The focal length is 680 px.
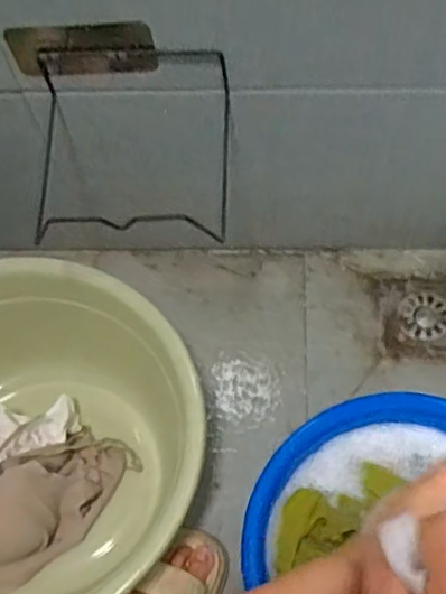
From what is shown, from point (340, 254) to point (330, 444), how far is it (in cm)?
29.3

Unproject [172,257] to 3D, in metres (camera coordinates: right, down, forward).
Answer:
(-0.068, -0.052, 0.932)

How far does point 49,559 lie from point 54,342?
26.6 cm

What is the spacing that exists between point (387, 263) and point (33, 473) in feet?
1.72

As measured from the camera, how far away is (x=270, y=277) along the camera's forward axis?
36.32 inches

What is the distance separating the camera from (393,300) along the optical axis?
0.90 meters

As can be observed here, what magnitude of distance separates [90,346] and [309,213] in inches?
13.16

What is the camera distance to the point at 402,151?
0.75m

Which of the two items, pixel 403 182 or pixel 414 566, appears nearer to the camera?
pixel 414 566

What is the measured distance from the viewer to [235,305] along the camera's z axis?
2.968 feet

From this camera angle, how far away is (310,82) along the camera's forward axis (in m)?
0.68

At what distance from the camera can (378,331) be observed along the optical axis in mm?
878

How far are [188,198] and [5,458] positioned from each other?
347 mm

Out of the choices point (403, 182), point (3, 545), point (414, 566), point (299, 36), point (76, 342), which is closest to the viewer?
point (414, 566)

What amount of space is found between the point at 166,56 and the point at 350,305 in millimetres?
401

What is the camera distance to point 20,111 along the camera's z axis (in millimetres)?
710

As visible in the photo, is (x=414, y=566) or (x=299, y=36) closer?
(x=414, y=566)

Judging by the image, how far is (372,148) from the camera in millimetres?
743

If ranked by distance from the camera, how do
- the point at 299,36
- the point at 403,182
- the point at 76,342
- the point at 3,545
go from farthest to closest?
the point at 76,342 > the point at 403,182 > the point at 3,545 > the point at 299,36

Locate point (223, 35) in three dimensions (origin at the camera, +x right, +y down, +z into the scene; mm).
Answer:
(2, -235, 639)

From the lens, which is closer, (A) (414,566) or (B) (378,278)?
(A) (414,566)

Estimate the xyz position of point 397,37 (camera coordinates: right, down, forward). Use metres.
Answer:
(0.157, -0.231, 0.622)

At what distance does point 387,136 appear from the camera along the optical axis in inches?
28.82
